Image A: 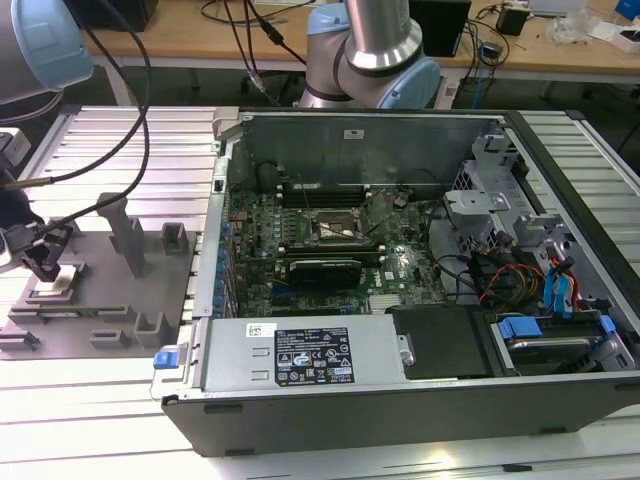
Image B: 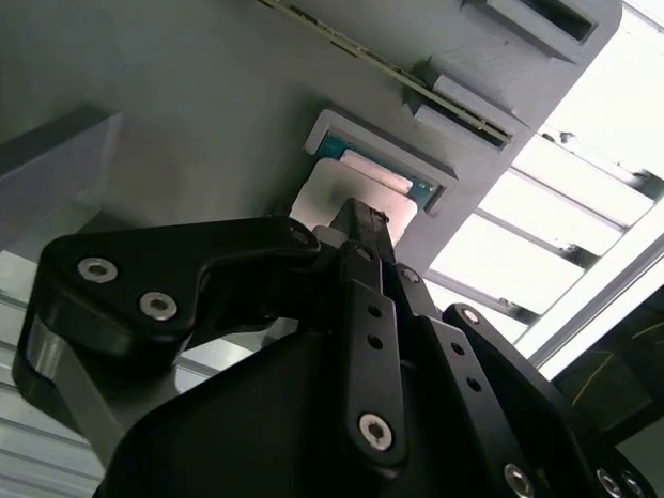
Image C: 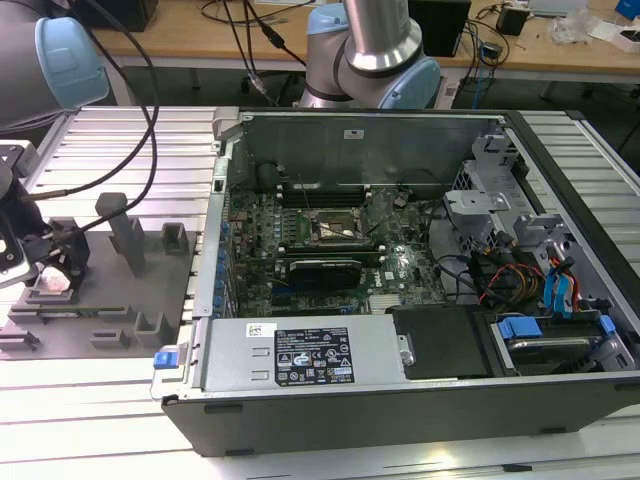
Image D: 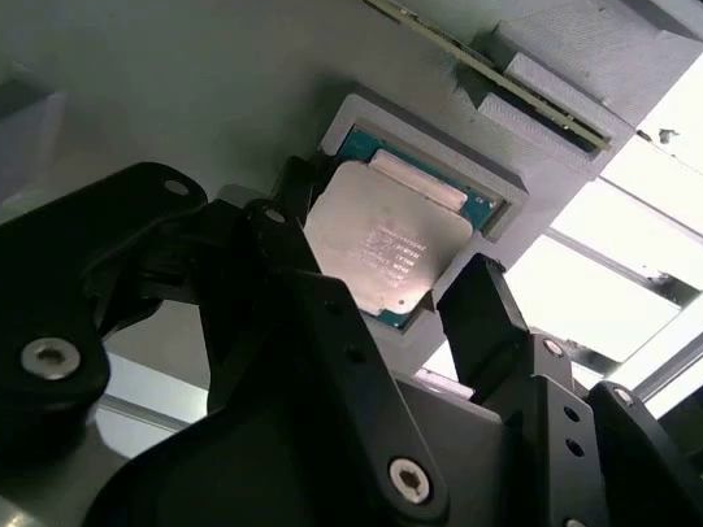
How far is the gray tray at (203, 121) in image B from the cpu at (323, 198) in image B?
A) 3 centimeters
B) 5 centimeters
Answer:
B
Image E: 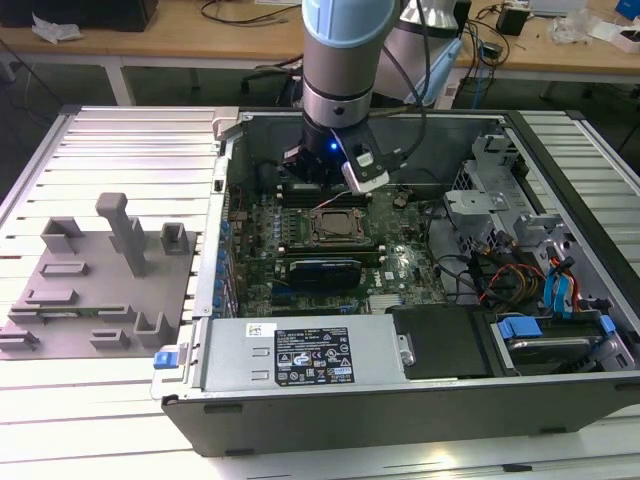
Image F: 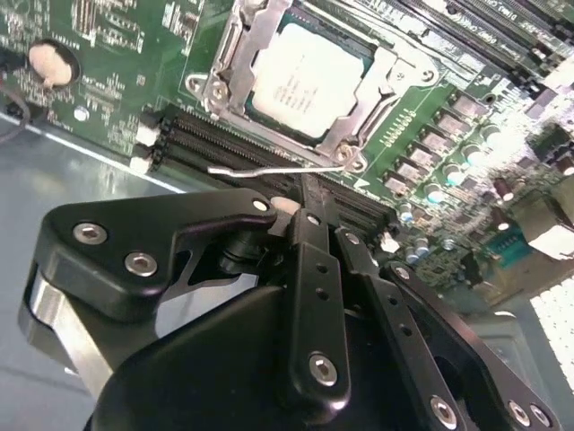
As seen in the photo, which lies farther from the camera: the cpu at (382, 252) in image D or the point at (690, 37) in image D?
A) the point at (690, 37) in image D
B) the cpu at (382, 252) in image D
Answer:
B
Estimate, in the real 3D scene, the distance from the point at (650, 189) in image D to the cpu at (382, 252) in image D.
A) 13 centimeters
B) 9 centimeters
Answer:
B
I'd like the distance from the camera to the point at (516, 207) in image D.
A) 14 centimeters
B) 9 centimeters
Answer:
A
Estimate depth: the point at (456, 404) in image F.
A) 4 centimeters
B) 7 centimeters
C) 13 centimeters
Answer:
B
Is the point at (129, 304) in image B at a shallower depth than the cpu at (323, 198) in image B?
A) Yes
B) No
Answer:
A
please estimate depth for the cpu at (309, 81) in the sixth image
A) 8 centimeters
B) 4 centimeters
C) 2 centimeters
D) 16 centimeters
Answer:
D
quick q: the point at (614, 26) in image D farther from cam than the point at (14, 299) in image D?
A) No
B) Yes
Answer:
B
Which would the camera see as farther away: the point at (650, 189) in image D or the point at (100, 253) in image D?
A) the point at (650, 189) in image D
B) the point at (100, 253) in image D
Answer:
A
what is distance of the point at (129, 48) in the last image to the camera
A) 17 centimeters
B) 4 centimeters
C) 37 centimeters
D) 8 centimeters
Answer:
A
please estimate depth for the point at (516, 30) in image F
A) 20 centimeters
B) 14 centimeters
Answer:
B
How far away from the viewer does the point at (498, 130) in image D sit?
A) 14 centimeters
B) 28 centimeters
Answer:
A
